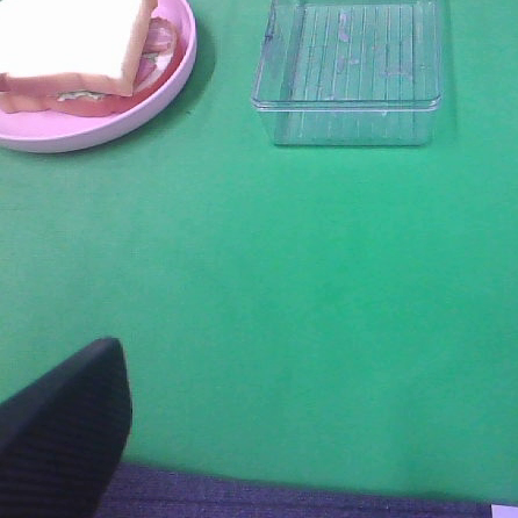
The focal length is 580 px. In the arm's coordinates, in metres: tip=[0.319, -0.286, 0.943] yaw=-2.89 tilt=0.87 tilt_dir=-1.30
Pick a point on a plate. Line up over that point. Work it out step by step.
Plate: at (38, 131)
Spot straight below the gripper: (335, 472)
Offset right in the image ≈ -0.227 m
Offset up in the image ≈ 0.247 m
Image right, in the arm's axes = (cos(yaw), sin(yaw)) = (cos(-2.89), sin(-2.89)) = (-0.969, -0.249)
Image up, in the arm's axes = (-sin(yaw), cos(yaw)) = (0.249, -0.969)
Move = offset right × image right + offset up × image up = -0.227 × (-0.969, -0.249) + 0.247 × (0.249, -0.969) = (0.281, -0.183) m
New position = tip + move = (0.319, -0.286) + (0.281, -0.183) = (0.600, -0.469) m
Length of the move = √(0.281² + (-0.183)²) = 0.335 m
Lined up before the move (within 0.02 m)? 0.335 ≥ 0.02, so no
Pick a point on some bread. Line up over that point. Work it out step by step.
Bread: at (51, 41)
Spot straight below the gripper: (335, 472)
Offset right in the image ≈ -0.224 m
Offset up in the image ≈ 0.319 m
Image right, in the arm's axes = (cos(yaw), sin(yaw)) = (cos(-2.89), sin(-2.89)) = (-0.969, -0.249)
Image up, in the arm's axes = (-sin(yaw), cos(yaw)) = (0.249, -0.969)
Move = offset right × image right + offset up × image up = -0.224 × (-0.969, -0.249) + 0.319 × (0.249, -0.969) = (0.296, -0.253) m
New position = tip + move = (0.319, -0.286) + (0.296, -0.253) = (0.615, -0.539) m
Length of the move = √(0.296² + (-0.253)²) = 0.389 m
Lined up before the move (within 0.02 m)? 0.389 ≥ 0.02, so no
